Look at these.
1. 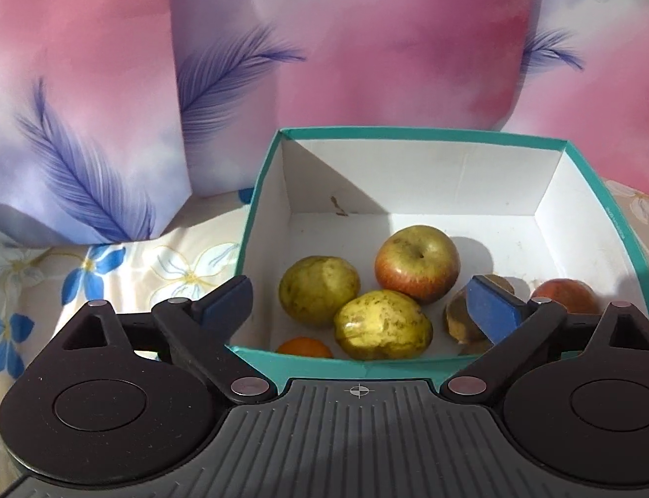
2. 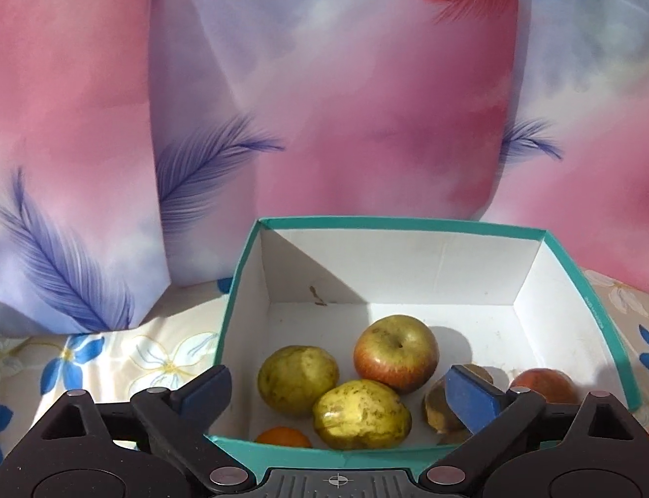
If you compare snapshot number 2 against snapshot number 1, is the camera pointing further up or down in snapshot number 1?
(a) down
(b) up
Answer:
(a)
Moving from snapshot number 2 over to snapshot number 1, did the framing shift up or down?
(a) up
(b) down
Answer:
(b)
